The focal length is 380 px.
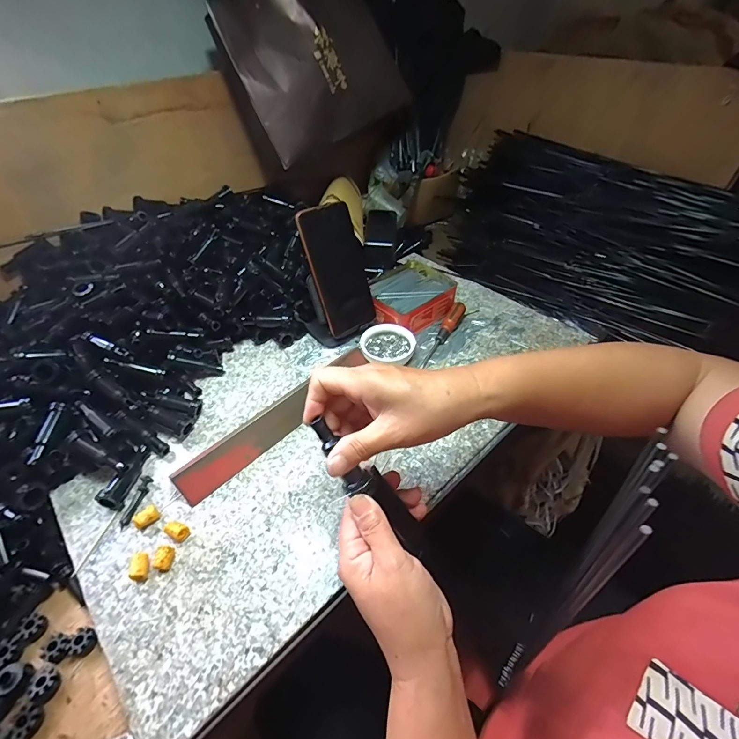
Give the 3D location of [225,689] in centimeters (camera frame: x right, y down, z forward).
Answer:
(-10.7, 23.6, 27.7)

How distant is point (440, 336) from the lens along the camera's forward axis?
54.0cm

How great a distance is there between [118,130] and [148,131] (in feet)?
0.137

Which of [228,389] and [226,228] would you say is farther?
[226,228]

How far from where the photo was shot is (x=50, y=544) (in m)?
0.351

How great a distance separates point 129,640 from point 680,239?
0.826 m

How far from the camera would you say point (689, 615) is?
0.239 m

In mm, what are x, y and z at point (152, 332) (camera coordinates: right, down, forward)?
(-280, -48, 484)

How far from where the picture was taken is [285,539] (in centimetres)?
35.2

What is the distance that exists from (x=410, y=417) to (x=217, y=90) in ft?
2.137

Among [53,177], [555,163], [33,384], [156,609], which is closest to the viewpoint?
[156,609]

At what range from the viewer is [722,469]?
0.862 feet

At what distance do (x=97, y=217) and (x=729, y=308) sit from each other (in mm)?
904

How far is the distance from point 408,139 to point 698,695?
86.5cm

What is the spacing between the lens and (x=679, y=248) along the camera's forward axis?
56.8 centimetres

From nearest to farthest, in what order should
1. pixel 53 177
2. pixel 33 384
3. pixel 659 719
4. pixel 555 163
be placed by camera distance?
1. pixel 659 719
2. pixel 33 384
3. pixel 53 177
4. pixel 555 163

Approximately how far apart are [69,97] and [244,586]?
24.82 inches

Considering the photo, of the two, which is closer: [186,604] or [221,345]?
[186,604]

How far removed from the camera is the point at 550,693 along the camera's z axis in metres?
0.297

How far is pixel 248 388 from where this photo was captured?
489mm

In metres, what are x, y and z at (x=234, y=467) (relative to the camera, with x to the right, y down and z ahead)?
(-0.145, 0.105, 0.402)

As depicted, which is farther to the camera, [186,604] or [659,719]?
[186,604]

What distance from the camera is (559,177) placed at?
68.8 centimetres
